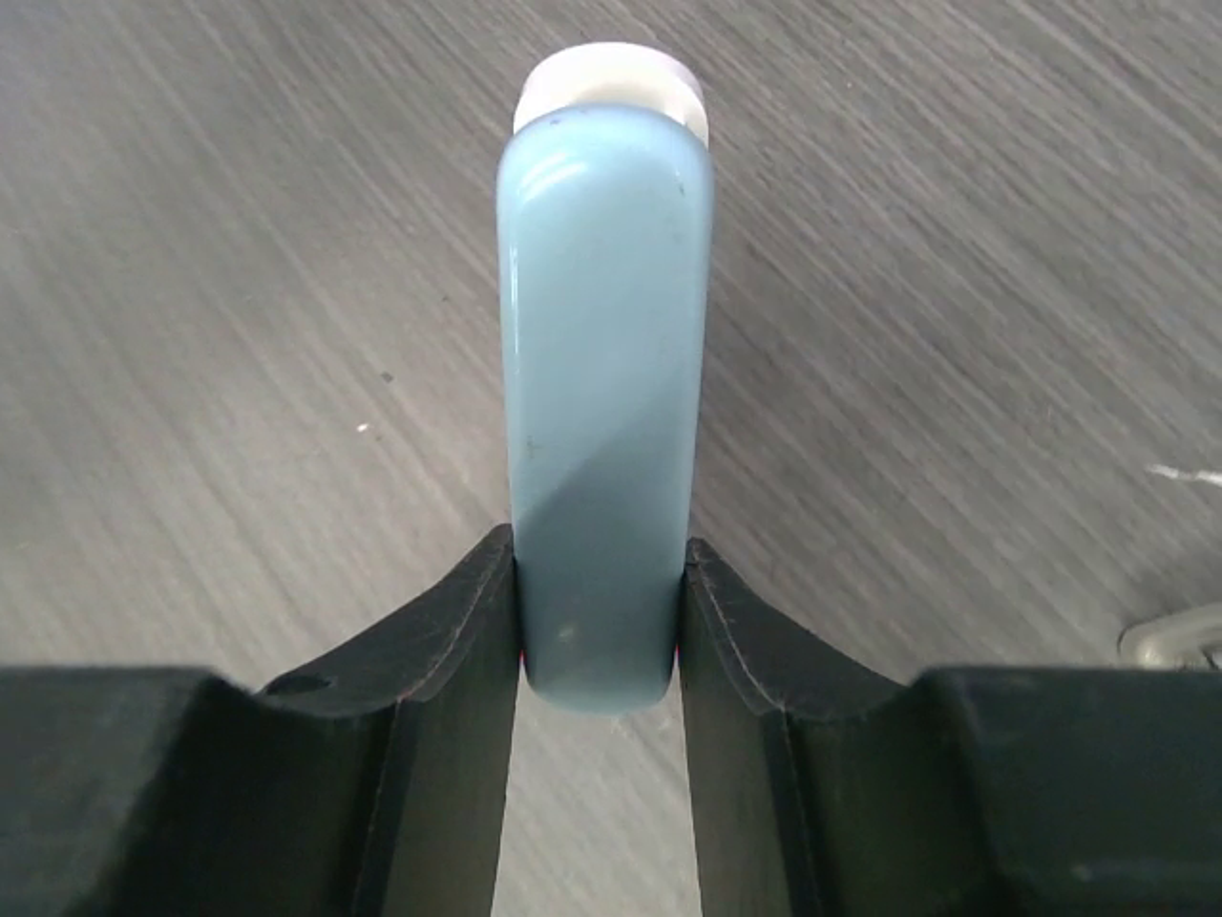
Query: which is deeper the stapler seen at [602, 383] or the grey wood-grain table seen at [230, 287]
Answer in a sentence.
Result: Checking the stapler seen at [602, 383] against the grey wood-grain table seen at [230, 287], the farther from the camera turns out to be the grey wood-grain table.
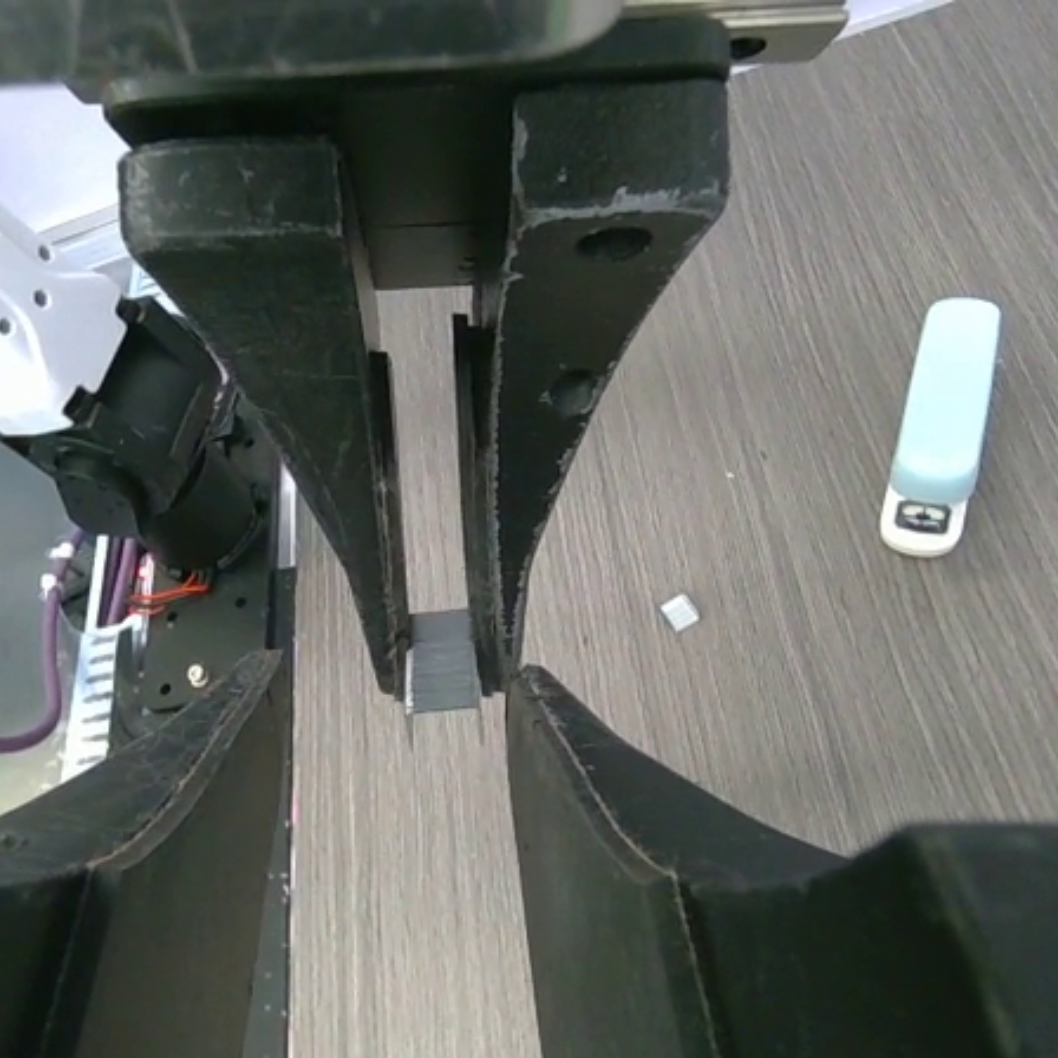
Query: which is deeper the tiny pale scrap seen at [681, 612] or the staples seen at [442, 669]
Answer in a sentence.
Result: Checking the tiny pale scrap seen at [681, 612] against the staples seen at [442, 669], the farther from the camera turns out to be the tiny pale scrap.
